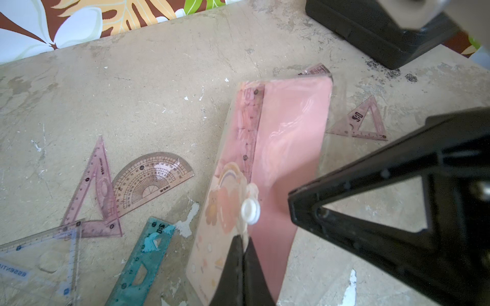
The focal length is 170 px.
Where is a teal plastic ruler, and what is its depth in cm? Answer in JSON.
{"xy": [140, 262], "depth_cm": 16.0}
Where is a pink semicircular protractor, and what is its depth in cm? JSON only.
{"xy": [152, 178], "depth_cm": 19.9}
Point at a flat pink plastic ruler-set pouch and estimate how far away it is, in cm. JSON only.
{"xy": [289, 138], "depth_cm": 10.2}
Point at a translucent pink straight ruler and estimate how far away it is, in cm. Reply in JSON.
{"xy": [251, 127], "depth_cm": 12.1}
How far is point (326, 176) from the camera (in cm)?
9.1
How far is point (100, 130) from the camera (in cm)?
23.3
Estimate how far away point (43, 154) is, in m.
0.214
